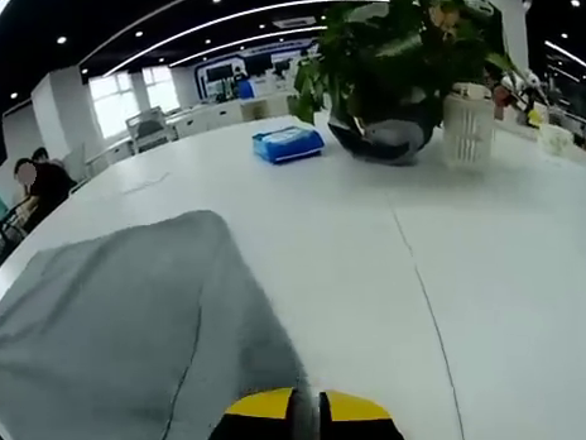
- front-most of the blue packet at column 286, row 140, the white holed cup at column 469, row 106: white holed cup
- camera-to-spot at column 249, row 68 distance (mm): 5154
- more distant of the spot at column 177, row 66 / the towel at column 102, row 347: spot at column 177, row 66
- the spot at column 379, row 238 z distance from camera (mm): 247
